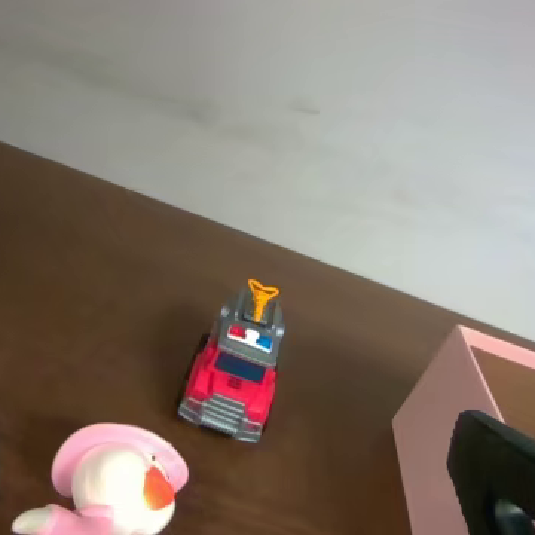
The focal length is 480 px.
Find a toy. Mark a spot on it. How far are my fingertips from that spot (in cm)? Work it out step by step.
Where the fingertips would meet: pixel (220, 439), depth ≈ 9.5 cm
Toy: pixel (226, 400), depth ≈ 30.8 cm
Ahead = object depth - fingertip depth = 30.8 - 9.5 = 21.3 cm
Right of the fingertips ≈ 0.2 cm
Down from the fingertips ≈ 5.0 cm
Total distance = √(ahead² + right² + down²) = √(21.3² + 0.2² + 5.0²) = 21.9 cm
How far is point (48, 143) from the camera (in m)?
0.641
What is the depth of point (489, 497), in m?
0.083
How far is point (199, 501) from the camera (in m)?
0.281
